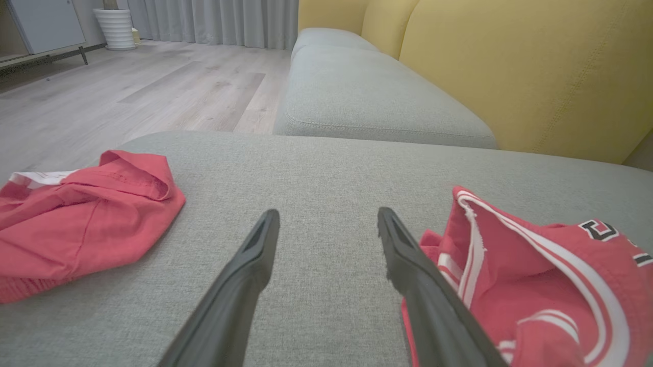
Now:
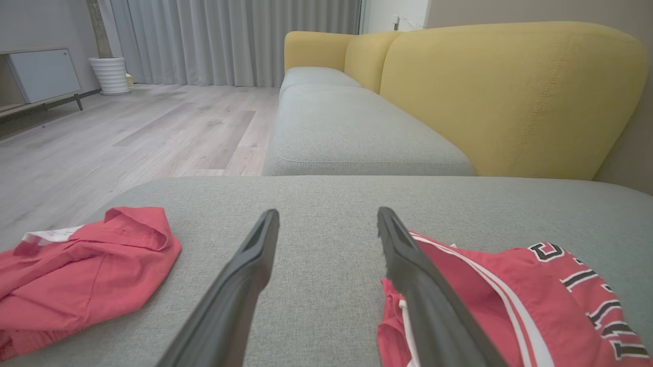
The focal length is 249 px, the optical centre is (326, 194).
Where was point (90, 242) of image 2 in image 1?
[82, 185]
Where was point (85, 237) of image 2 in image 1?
[77, 180]
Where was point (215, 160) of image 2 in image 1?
[222, 122]
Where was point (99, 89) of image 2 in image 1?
[104, 44]
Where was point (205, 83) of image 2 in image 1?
[214, 42]
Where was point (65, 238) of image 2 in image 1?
[57, 181]
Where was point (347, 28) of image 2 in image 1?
out of view
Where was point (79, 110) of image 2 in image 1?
[84, 64]
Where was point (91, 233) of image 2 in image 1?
[84, 176]
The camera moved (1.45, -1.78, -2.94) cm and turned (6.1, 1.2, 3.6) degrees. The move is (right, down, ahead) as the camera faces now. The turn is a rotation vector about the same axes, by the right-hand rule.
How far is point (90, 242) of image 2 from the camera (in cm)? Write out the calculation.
Same point in image 1: (82, 185)
Lens distortion: too large to triangulate
Depth ≈ 21.4 cm
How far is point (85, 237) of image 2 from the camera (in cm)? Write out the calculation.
Same point in image 1: (77, 180)
Lens distortion: too large to triangulate
Depth ≈ 21.6 cm
